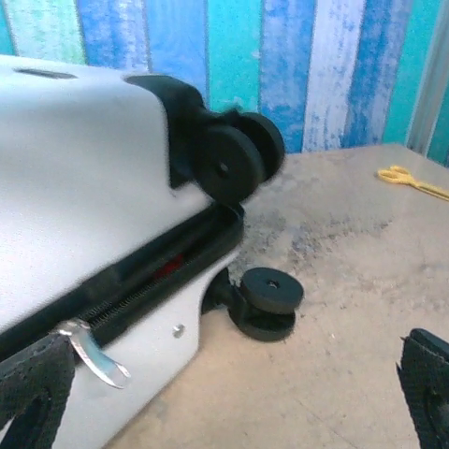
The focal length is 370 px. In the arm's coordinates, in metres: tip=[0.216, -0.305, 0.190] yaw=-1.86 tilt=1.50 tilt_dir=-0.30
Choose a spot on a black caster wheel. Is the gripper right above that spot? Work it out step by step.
Black caster wheel: at (228, 170)
Going straight down, the gripper lands: below the picture
Gap right in the picture ≈ -0.002 m
Gap up in the picture ≈ 0.169 m
Picture right, in the arm's axes = (cos(yaw), sin(yaw)) = (cos(-1.86), sin(-1.86)) = (-0.285, -0.958)
Picture up, in the arm's axes = (-sin(yaw), cos(yaw)) = (0.958, -0.285)
Move = gap right × picture right + gap up × picture up = -0.002 × (-0.285, -0.958) + 0.169 × (0.958, -0.285) = (0.162, -0.046) m
Goal = tip + move = (0.216, -0.305) + (0.162, -0.046) = (0.378, -0.351) m
Length of the move = √(0.162² + (-0.046)²) = 0.168 m
Lined up (within 0.02 m)? 0.168 ≥ 0.02, so no
